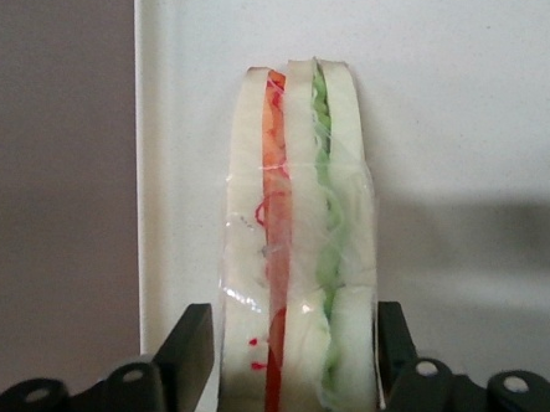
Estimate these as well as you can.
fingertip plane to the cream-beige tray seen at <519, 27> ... 51 mm
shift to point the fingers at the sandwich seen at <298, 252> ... 4 mm right; 26 mm up
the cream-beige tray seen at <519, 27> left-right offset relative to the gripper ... 93 mm right
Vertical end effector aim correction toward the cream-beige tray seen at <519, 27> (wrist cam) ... Up
